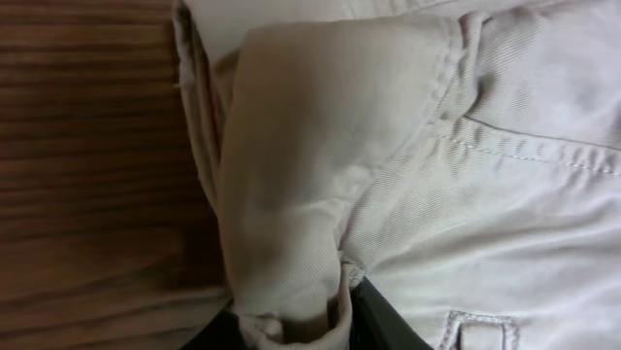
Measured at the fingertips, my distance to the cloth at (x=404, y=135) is 5.5 cm.
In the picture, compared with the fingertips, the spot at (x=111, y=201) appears higher.
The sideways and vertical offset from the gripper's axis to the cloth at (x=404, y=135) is 2.9 cm to the right and 4.1 cm up.
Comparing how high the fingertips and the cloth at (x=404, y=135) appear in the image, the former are lower.
